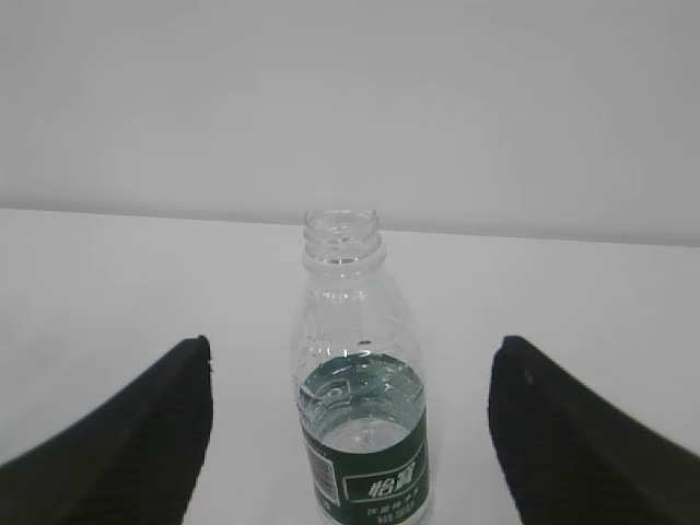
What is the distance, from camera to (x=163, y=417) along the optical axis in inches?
3.64

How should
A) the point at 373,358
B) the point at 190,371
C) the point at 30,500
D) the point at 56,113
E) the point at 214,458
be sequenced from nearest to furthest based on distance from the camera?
the point at 30,500 → the point at 190,371 → the point at 373,358 → the point at 214,458 → the point at 56,113

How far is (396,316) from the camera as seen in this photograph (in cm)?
42.7

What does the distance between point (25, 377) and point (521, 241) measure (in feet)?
1.408

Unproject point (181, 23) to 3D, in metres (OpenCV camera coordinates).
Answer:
(-0.158, -0.202, 0.499)

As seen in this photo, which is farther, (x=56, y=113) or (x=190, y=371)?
(x=56, y=113)

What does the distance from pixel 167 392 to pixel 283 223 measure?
507 mm

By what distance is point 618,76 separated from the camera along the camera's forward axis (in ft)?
1.421

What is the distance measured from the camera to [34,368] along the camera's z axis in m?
0.412

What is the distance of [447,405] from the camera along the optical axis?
34.5 cm

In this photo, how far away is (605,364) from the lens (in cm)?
36.4

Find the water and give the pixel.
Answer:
(361, 385)

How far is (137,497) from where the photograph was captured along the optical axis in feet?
0.270

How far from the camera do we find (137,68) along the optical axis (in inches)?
21.05

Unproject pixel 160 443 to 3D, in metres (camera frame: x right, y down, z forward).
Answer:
(-0.032, 0.034, 0.091)

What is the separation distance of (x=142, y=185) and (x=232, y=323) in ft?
0.856

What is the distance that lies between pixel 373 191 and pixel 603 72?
228 millimetres

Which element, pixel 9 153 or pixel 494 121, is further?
pixel 9 153
